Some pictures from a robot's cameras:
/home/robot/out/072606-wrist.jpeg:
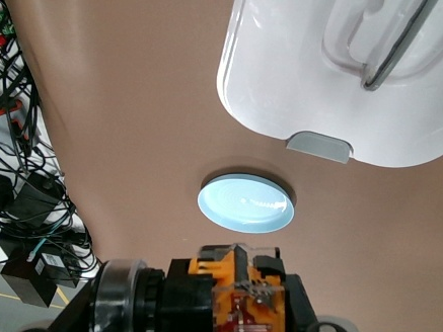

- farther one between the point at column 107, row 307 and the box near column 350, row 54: the box near column 350, row 54
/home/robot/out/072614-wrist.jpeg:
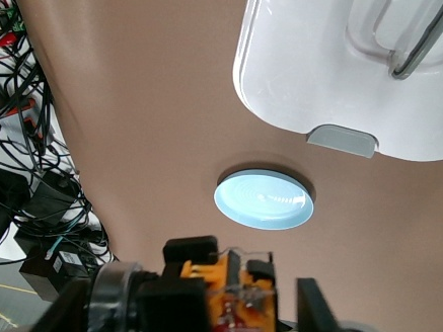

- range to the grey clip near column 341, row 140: 37.2 centimetres
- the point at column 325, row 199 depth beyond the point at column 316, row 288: 57.9 centimetres
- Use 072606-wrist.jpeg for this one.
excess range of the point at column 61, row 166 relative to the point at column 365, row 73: 46.8 centimetres
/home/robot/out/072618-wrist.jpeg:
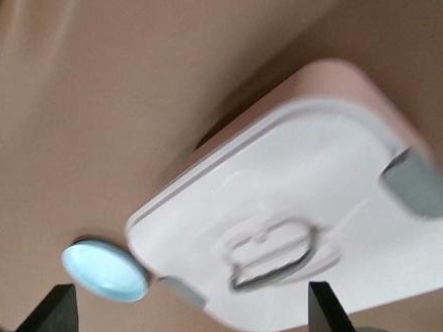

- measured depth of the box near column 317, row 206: 34.9 centimetres
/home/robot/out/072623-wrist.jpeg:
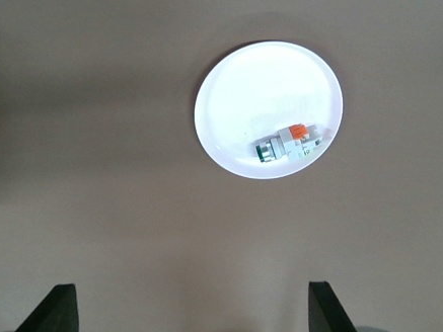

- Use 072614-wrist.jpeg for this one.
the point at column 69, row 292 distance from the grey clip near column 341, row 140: 29.4 centimetres
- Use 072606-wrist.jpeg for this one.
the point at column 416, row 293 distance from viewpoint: 94.9 centimetres
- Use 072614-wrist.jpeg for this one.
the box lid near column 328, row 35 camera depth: 29.2 centimetres
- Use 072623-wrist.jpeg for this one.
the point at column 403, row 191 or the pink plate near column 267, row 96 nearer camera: the pink plate near column 267, row 96
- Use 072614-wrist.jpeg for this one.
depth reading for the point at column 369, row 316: 110.9 centimetres
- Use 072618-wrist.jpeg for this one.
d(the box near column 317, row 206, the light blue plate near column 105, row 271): 60.4 centimetres
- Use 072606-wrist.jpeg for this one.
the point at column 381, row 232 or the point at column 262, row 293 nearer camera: the point at column 262, row 293
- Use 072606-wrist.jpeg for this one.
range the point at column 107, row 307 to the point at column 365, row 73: 27.0 centimetres
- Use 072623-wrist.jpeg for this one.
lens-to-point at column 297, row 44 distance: 45.9 centimetres
